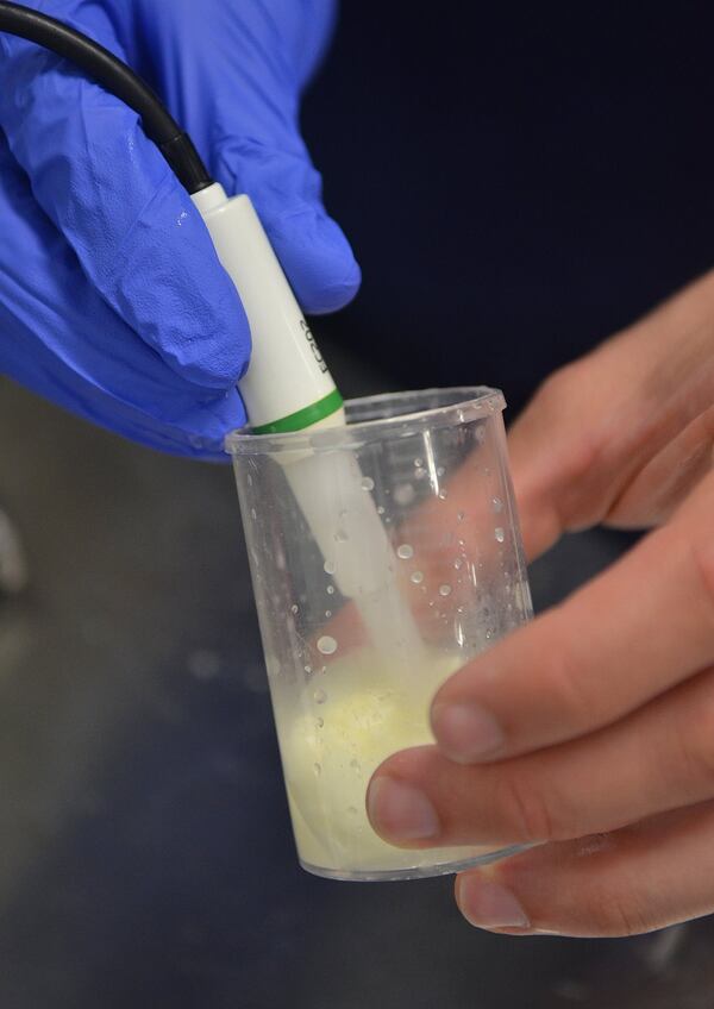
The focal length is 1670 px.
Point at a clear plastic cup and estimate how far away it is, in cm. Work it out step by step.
Location: (376, 597)
Opposite edges: (340, 876), (405, 394)
Apparent span = sqrt((405 - 340)^2 + (876 - 394)^2) = 486 px
True span: about 7.9 cm
Depth = focal length * true span / apparent span = 1670 * 7.9 / 486 = 27.1 cm
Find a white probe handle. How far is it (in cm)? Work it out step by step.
Location: (273, 323)
Opposite edges: (215, 182), (306, 425)
Apparent span = sqrt((306 - 215)^2 + (425 - 182)^2) = 259 px
True span: about 4.6 cm
Depth = focal length * true span / apparent span = 1670 * 4.6 / 259 = 29.7 cm
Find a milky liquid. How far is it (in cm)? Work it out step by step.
Location: (351, 753)
Opposite edges: (337, 872), (375, 651)
Apparent span = sqrt((375 - 337)^2 + (872 - 651)^2) = 224 px
True span: about 3.7 cm
Depth = focal length * true span / apparent span = 1670 * 3.7 / 224 = 27.6 cm
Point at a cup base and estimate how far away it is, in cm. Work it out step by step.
Location: (409, 871)
Opposite edges: (307, 871), (526, 847)
Apparent span = sqrt((526 - 307)^2 + (871 - 847)^2) = 220 px
True span: about 3.6 cm
Depth = focal length * true span / apparent span = 1670 * 3.6 / 220 = 27.3 cm
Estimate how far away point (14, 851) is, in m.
0.37
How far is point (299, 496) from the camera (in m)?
0.27
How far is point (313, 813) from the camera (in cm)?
27.6
